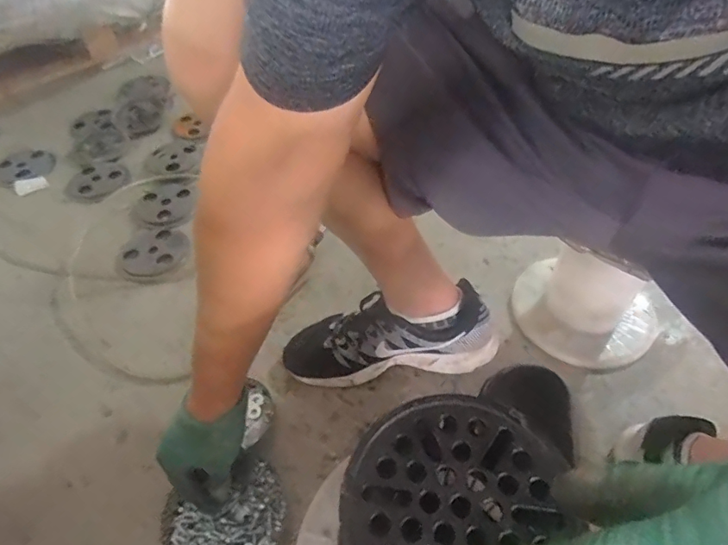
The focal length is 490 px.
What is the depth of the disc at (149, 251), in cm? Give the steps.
Endpoints: (117, 267), (188, 238)
Real size ≈ 13.3 cm
Size in pixels = sqrt((188 - 117)^2 + (267 - 238)^2) = 77 px
Depth = focal length * real size / size in pixels = 490 * 13.3 / 77 = 84.6 cm
